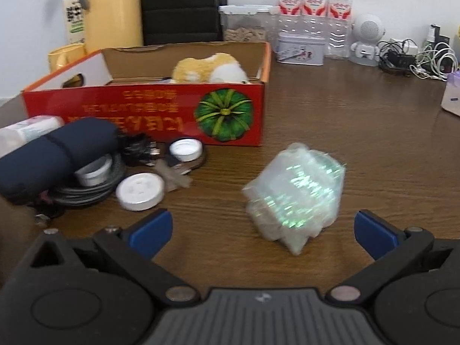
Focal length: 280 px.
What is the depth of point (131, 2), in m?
0.504
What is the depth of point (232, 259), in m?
0.178
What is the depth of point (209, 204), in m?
0.223
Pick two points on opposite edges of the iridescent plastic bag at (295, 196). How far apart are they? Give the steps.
True size ≈ 7.0 cm
Opposite edges: (260, 232), (334, 159)
Size in the image = √((334 - 260)² + (232 - 159)²) = 104 px
